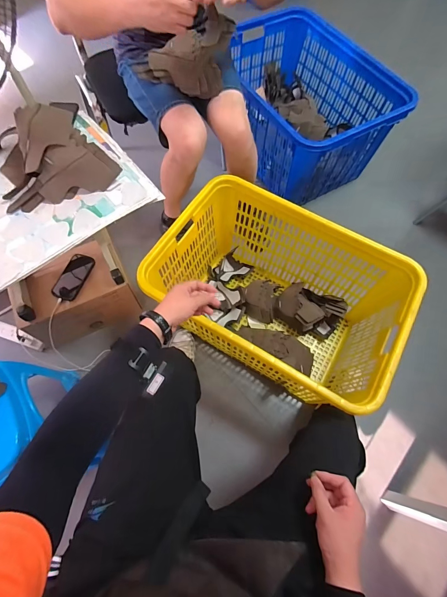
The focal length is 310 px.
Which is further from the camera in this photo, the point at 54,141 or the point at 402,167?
the point at 402,167

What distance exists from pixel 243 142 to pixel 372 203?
1.072 metres

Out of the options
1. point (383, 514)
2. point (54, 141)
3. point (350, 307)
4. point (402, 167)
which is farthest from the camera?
point (402, 167)

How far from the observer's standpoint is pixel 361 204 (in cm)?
183.7

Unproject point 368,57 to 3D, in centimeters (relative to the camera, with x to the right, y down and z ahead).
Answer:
(65.9, -109.4, 142.5)

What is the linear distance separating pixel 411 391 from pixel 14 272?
164.8 cm

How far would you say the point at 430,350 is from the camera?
1.442 m

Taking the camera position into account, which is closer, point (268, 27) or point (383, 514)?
point (383, 514)

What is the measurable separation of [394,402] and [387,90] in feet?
4.714

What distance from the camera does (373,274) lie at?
104.1 centimetres

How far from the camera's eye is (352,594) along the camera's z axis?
0.425 metres

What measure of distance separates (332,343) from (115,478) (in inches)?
37.39

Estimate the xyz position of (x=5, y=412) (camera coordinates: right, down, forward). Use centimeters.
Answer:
(-52.7, 27.7, 73.5)

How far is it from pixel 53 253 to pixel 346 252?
0.871m

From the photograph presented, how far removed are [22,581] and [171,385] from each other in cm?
36.8

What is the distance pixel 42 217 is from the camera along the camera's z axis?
2.256 ft

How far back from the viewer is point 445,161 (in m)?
1.601

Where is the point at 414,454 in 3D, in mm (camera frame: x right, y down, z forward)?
(657, 536, 1053)

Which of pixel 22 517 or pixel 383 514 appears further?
pixel 383 514

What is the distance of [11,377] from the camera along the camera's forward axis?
30.63 inches

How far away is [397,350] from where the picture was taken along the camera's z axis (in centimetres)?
82.7

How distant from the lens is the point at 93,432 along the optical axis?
1.502 feet

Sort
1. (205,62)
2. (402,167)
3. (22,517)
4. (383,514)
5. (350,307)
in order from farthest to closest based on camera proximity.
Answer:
(402,167), (350,307), (383,514), (205,62), (22,517)
